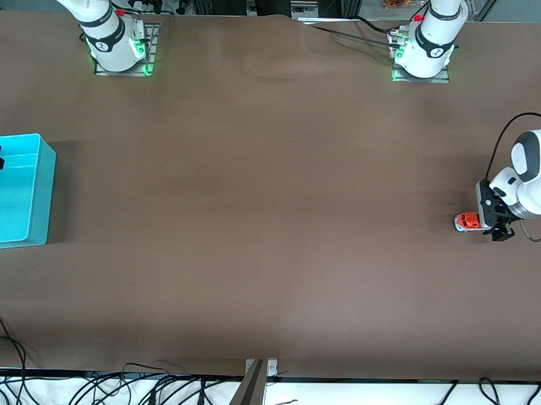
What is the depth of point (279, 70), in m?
1.24
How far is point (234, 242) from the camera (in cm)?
106.5
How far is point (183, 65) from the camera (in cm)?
126.1
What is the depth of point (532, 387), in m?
0.95
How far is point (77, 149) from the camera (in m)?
1.16
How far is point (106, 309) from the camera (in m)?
1.00
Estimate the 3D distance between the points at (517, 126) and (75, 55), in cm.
149.4
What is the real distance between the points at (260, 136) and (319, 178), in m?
0.23
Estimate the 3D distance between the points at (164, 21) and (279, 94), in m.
0.51
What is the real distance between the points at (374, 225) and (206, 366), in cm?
60.7
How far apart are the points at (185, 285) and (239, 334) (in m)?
0.20
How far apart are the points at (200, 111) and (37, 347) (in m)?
0.82
